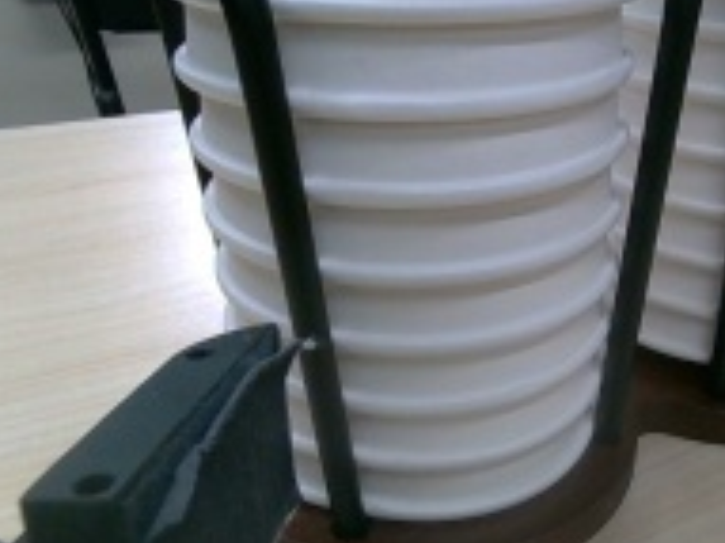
Q1. what depth is the point at (521, 165) at
Report lengths in millimeters.
A1. ~139 mm

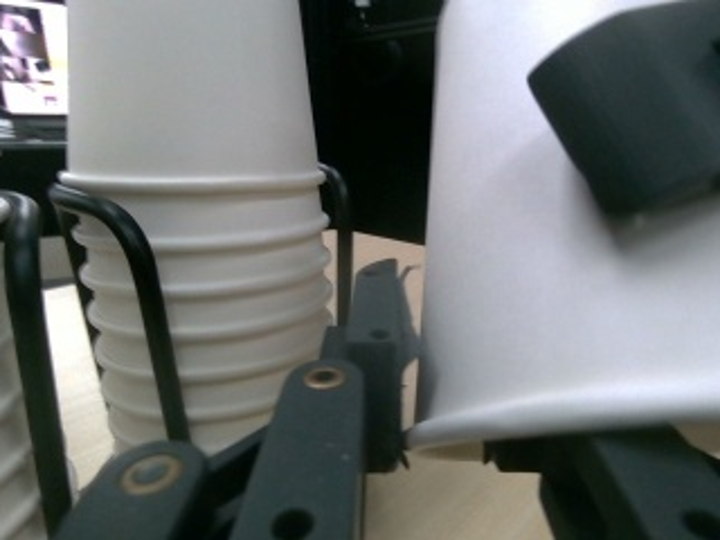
Q2. what depth is the point at (291, 235) at
Report lengths in millimeters.
A2. ~161 mm

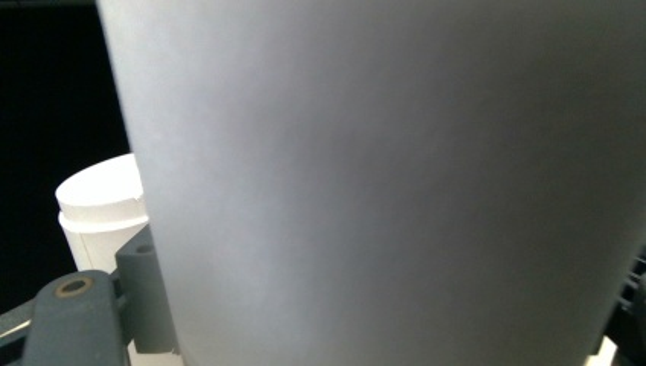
Q3. what depth is the point at (86, 305) at
Report lengths in millimeters.
A3. ~64 mm

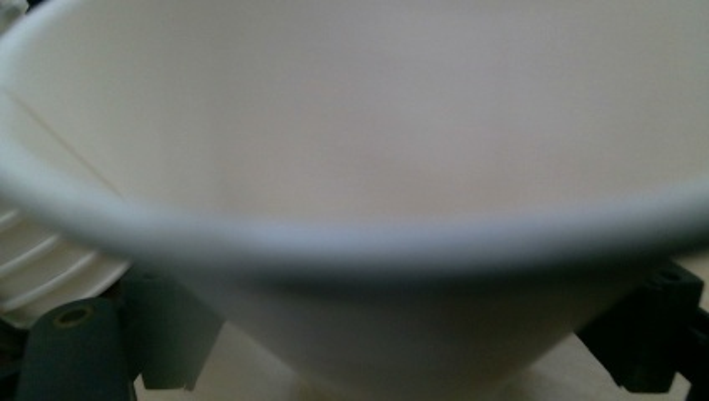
Q4. what depth is the point at (96, 309) at
Report lengths in millimeters.
A4. ~60 mm

